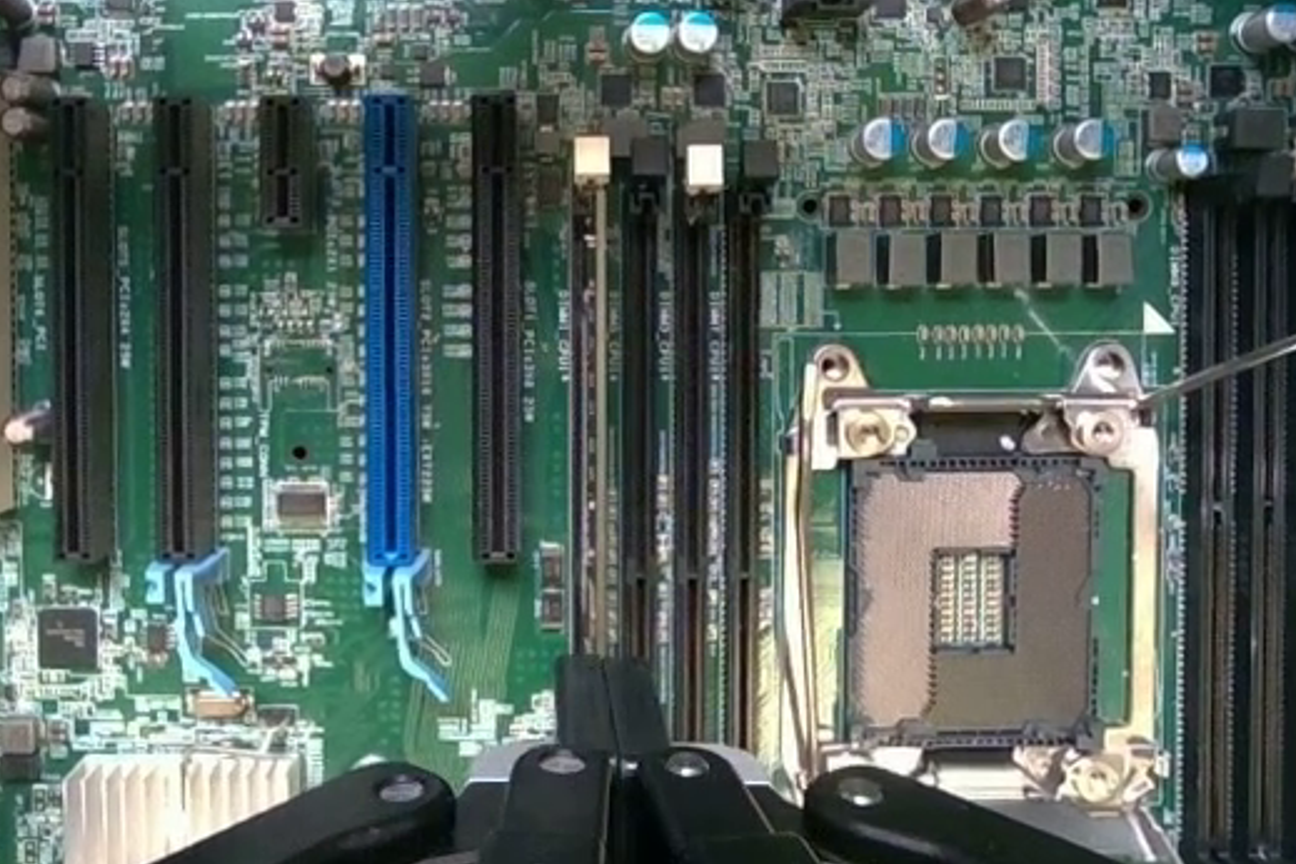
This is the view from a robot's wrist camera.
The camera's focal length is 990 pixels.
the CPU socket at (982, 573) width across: 5.0 centimeters
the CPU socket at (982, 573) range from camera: 19.9 centimeters
